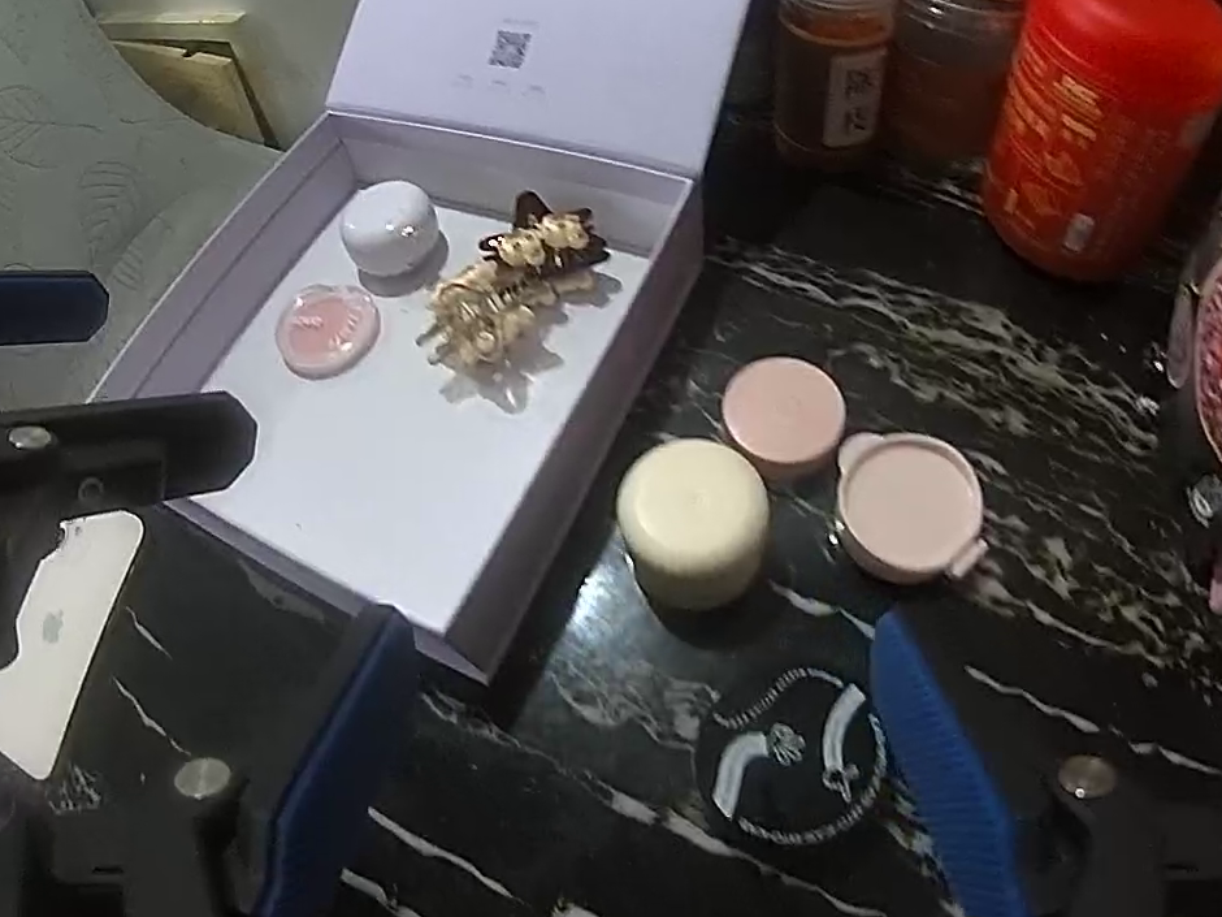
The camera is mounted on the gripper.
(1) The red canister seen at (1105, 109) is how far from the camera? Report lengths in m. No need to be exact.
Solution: 0.28 m
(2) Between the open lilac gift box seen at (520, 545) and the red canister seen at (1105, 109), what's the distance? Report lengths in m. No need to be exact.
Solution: 0.30 m
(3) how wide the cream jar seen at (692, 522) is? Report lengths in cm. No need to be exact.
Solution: 5 cm
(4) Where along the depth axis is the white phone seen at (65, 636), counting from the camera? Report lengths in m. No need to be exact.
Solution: 0.31 m
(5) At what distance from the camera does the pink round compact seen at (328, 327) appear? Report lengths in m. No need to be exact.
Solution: 0.38 m
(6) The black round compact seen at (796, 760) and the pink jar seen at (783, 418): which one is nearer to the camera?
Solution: the black round compact
